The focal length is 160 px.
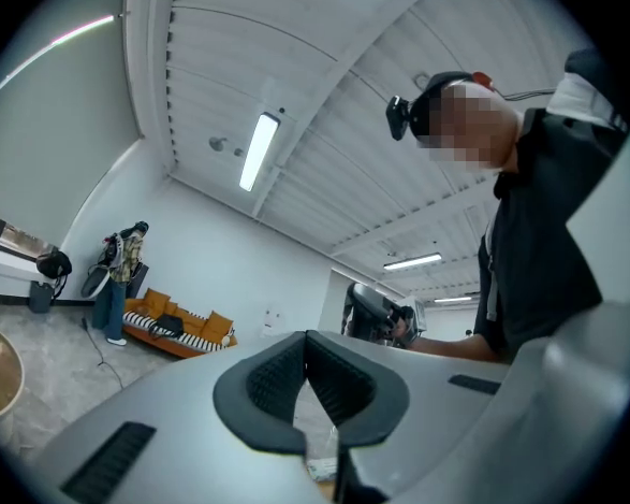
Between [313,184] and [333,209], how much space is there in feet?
1.963

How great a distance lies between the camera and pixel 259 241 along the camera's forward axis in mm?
3323

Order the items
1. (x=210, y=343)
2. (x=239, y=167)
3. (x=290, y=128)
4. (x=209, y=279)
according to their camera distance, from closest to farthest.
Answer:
1. (x=290, y=128)
2. (x=210, y=343)
3. (x=239, y=167)
4. (x=209, y=279)

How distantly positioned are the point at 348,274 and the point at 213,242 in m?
3.486

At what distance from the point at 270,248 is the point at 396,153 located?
2.837 metres

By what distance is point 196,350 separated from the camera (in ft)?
5.355

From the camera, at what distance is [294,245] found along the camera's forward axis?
376.2 centimetres

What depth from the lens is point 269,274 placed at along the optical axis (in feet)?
10.735

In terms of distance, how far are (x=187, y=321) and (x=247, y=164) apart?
99.06 inches

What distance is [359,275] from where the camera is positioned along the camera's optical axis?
4.751m

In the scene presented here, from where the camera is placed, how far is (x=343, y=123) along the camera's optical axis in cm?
146.6

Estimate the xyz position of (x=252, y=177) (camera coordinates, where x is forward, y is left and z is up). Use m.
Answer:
(1.979, 0.827, 1.004)

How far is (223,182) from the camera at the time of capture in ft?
8.881

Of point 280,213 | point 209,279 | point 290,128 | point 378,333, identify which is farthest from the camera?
point 280,213

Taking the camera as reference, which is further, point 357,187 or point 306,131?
point 357,187

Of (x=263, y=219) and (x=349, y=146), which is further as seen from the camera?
(x=263, y=219)

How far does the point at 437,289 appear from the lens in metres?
4.854

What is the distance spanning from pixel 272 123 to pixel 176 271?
9.232ft

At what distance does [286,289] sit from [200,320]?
1.775 metres

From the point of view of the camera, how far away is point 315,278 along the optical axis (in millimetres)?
3848

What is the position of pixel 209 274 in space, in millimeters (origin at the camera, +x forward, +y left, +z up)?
(2640, 1947, -416)

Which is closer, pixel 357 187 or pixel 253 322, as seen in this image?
pixel 357 187

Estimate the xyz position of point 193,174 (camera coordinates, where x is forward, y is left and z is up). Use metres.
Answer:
(2.629, 2.453, 1.605)
